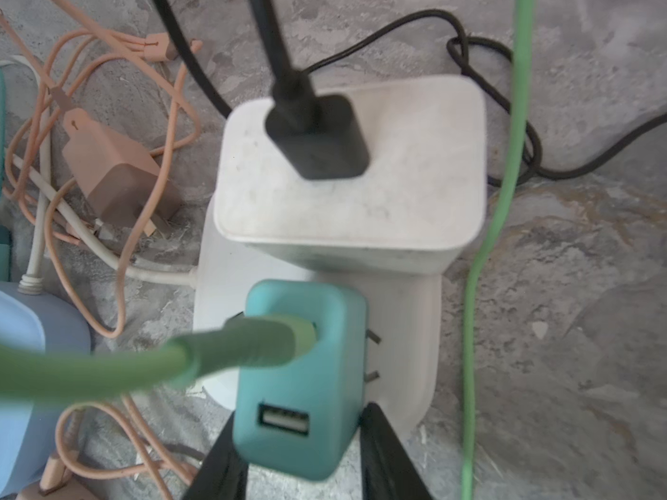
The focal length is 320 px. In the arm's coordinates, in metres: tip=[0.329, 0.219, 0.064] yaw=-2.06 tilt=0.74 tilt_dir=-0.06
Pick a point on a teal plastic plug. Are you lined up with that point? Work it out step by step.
Teal plastic plug: at (301, 399)
Going straight down, the gripper lands at: (292, 424)
Gap right in the image ≈ 0.011 m
Gap up in the image ≈ 0.013 m
Image right, in the arm's axes = (cos(yaw), sin(yaw)) = (cos(-2.06), sin(-2.06)) = (-0.470, -0.883)
Image up, in the arm's axes = (-sin(yaw), cos(yaw)) = (0.883, -0.470)
Move = gap right * image right + gap up * image up = 0.011 * (-0.470, -0.883) + 0.013 * (0.883, -0.470) = (0.006, -0.016) m
New position = tip + move = (0.329, 0.219) + (0.006, -0.016) = (0.335, 0.203) m
Length of the move = sqrt(0.006^2 + (-0.016)^2) = 0.017 m
Lined up (within 0.02 m)? 0.017 < 0.02, so yes
